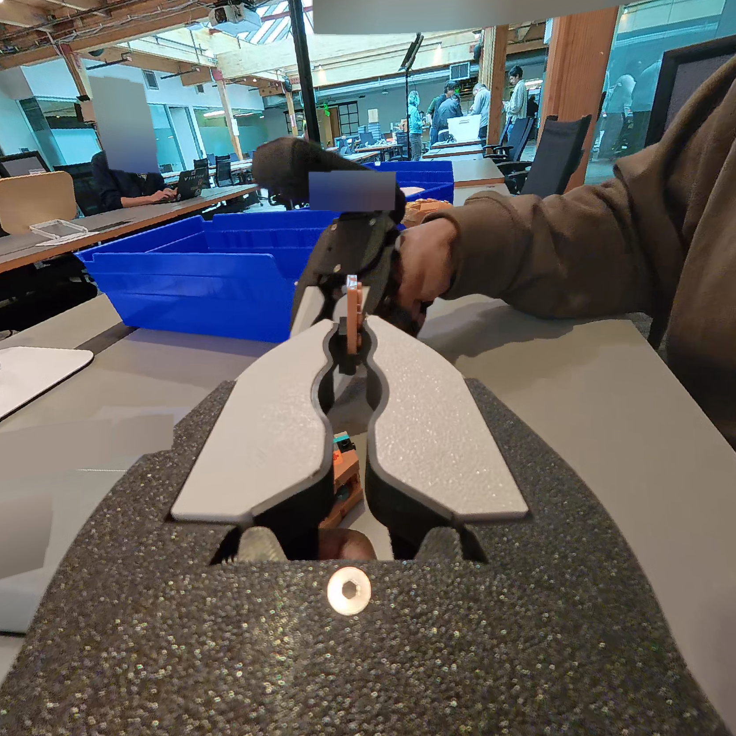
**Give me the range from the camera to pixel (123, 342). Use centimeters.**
42.5 cm.

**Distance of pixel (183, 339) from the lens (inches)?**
16.4 in.

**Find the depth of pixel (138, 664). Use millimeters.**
44 mm.

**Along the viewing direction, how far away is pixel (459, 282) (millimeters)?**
322 mm.

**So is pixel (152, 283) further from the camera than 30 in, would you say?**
No.

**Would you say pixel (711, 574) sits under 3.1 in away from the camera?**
No.

